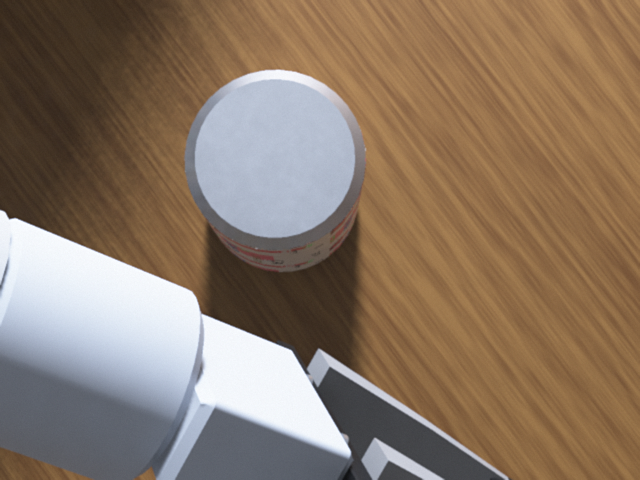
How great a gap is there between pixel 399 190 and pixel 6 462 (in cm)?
20.7

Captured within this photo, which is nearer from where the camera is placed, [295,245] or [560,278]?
[295,245]

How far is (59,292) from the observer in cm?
36.1

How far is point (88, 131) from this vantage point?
698 millimetres

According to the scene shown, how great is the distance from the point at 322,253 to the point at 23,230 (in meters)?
0.291

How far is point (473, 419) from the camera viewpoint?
0.687m

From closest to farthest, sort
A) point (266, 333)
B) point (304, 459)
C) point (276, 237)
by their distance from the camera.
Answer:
point (304, 459) < point (276, 237) < point (266, 333)

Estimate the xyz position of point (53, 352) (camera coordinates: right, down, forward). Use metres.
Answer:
(-0.060, 0.025, 0.358)

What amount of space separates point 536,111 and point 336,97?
15.0cm

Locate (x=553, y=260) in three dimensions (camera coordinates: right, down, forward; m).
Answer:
(0.102, 0.009, 0.693)

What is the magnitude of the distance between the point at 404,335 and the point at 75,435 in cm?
33.7

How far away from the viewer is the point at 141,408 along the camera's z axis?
14.47 inches

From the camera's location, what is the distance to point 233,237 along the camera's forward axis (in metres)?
0.575

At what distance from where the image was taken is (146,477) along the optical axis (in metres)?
0.685

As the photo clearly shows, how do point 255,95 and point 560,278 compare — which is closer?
point 255,95

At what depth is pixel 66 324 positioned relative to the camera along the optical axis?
36.0 centimetres

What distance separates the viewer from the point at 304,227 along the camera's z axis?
572 mm

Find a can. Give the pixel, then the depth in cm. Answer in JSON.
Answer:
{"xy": [277, 169], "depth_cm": 57.4}
